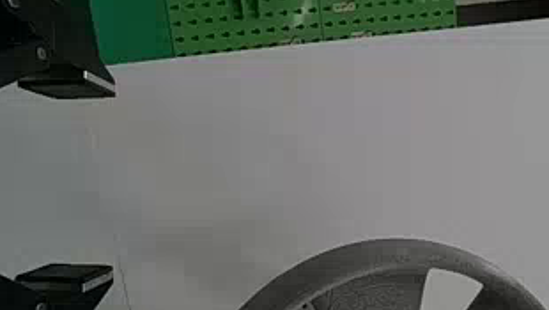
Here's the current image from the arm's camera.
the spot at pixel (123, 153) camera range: 0.413 m.
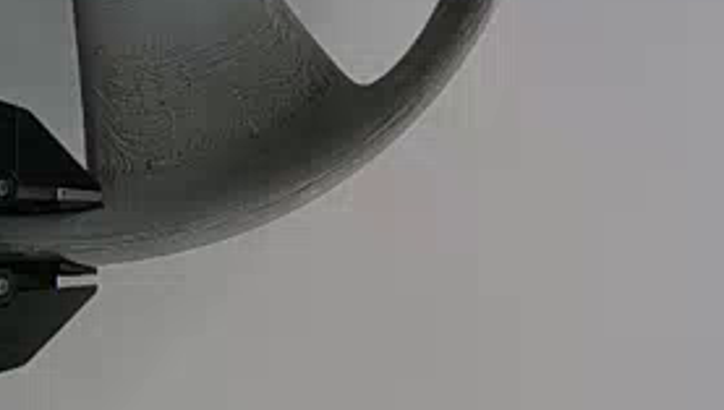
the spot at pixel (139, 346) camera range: 0.276 m.
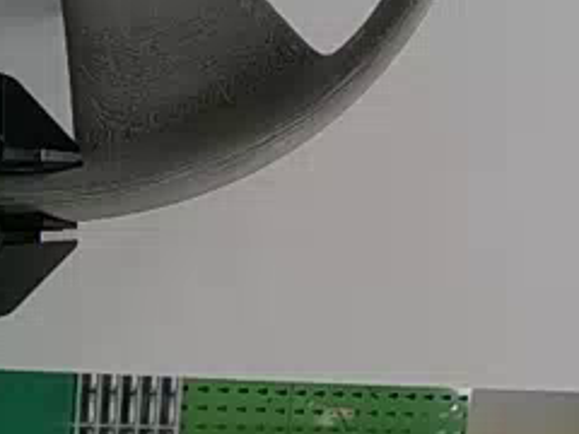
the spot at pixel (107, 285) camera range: 0.387 m.
